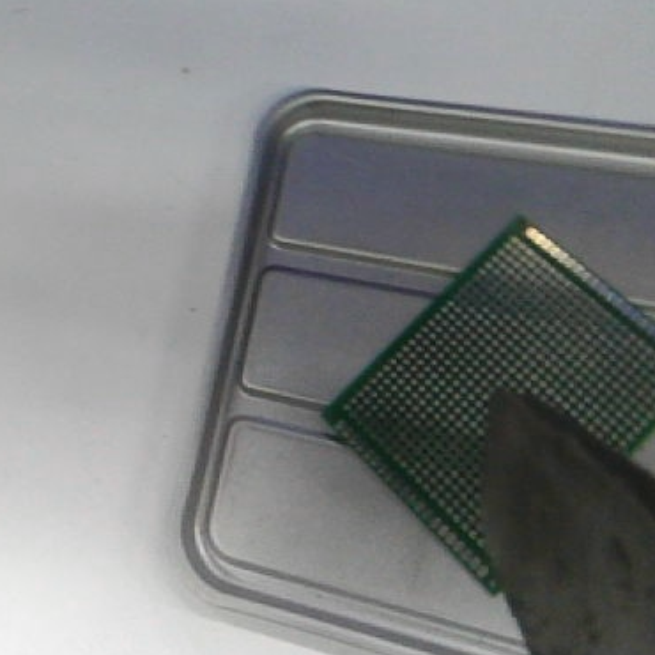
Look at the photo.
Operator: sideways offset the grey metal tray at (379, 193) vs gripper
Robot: right 4.9 centimetres
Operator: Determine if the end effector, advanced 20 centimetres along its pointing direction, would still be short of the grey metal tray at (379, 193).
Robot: no
